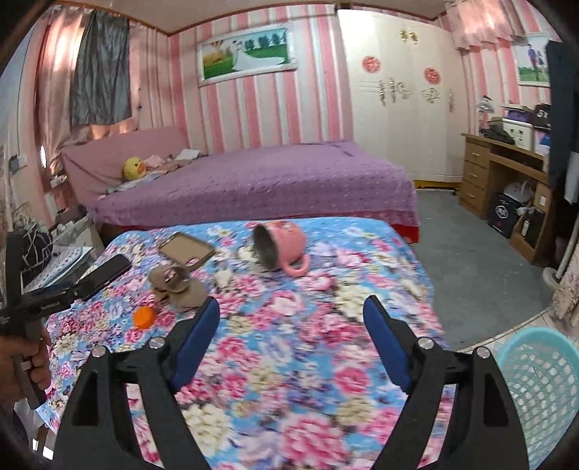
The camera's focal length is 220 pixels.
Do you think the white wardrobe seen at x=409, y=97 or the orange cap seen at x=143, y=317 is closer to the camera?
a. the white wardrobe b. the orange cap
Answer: b
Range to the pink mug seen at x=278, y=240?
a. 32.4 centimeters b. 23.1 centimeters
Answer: a
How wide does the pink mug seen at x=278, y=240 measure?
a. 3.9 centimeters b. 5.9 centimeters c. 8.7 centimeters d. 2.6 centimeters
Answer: c
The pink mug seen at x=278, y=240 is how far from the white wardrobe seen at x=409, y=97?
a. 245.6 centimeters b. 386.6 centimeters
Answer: a
